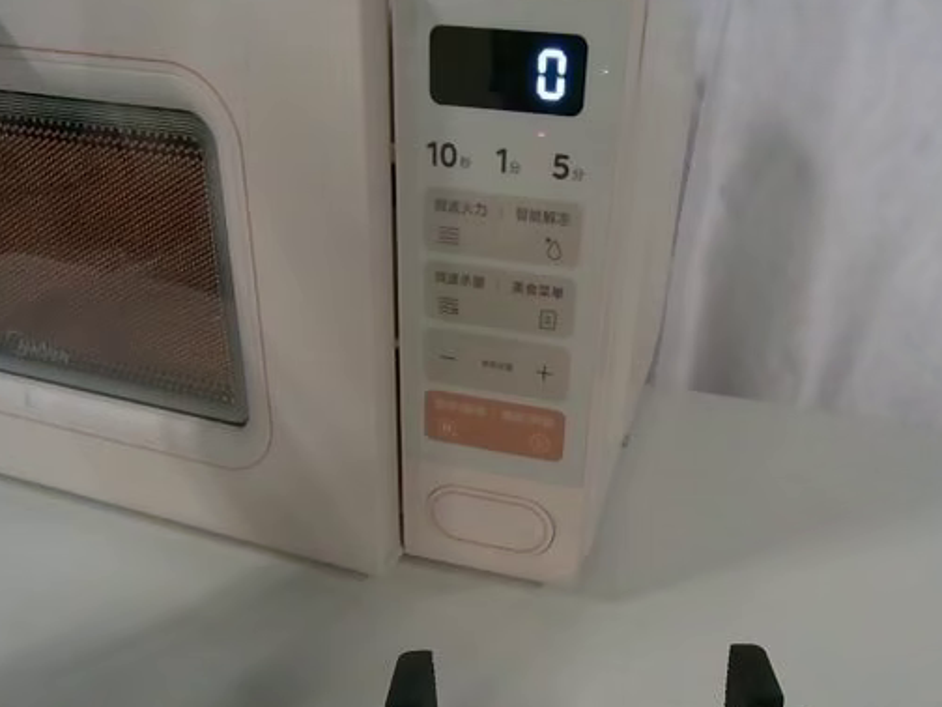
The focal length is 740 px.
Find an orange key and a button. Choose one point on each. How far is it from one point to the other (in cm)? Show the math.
Orange key: pixel (494, 427), depth ≈ 29.7 cm
Button: pixel (494, 520), depth ≈ 31.9 cm
Offset across the image ≈ 4.0 cm
Depth offset = 31.9 − 29.7 = 2.2 cm
Straight-line distance = √(offset across the image² + depth offset²) = √(4.0² + 2.2²) = 4.6 cm
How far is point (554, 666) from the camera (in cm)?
30.4
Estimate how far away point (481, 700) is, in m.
0.29
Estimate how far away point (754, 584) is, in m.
0.36
